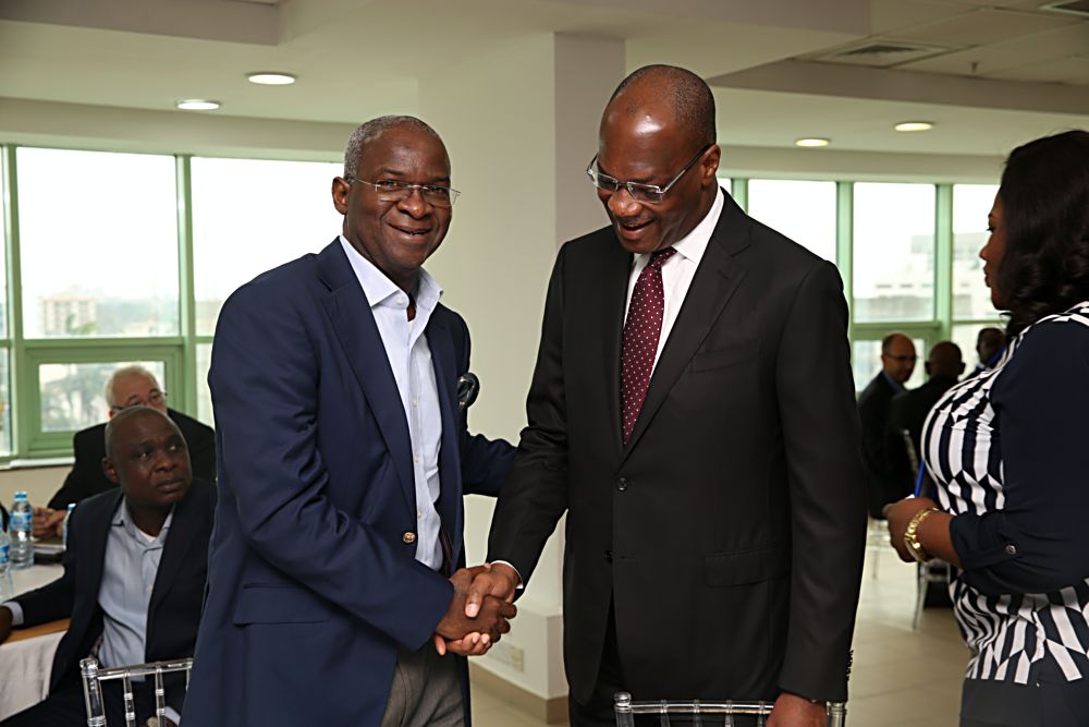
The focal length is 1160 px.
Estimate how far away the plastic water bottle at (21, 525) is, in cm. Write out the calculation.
Edge pixels: (19, 491), (22, 568)
Physical span ≈ 26.8 cm
Span in the image = sqrt((22 - 19)^2 + (568 - 491)^2) = 77 px
Depth = focal length * physical span / span in the image = 1160 * 26.8 / 77 = 403.7 cm
